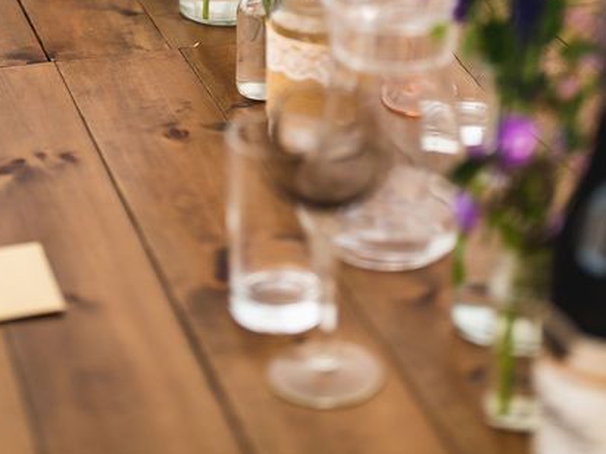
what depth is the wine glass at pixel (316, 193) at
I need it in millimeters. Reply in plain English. Relative to the camera, the wine glass at pixel (316, 193) sits at a depth of 1388 millimeters.
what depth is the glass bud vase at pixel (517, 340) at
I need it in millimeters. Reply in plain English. Relative to the camera, the glass bud vase at pixel (517, 340) sits at a depth of 1375 millimeters.
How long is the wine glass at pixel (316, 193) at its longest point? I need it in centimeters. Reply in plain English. Lengthwise, the wine glass at pixel (316, 193) comes in at around 18.5 centimeters.
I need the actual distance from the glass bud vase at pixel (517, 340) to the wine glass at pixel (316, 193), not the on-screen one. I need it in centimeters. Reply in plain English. Between the glass bud vase at pixel (517, 340) and the wine glass at pixel (316, 193), the distance is 14.4 centimeters.
